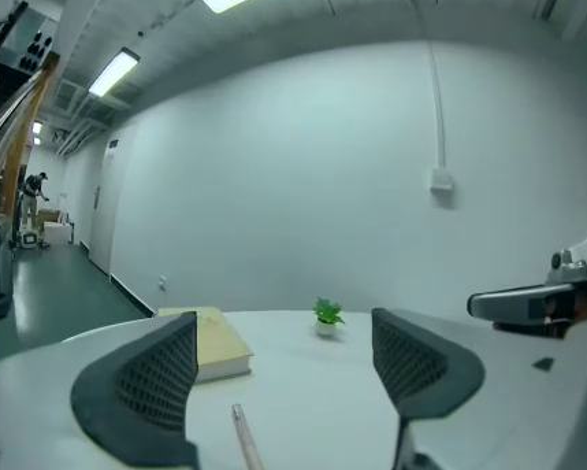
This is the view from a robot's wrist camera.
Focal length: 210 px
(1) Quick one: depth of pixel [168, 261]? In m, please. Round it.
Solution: About 1.54 m
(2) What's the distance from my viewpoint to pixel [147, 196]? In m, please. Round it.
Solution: About 1.76 m
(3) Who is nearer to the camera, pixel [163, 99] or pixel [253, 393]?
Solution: Pixel [253, 393]
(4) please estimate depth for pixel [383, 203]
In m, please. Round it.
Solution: About 0.89 m
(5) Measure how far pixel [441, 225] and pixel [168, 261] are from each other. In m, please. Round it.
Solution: About 1.83 m
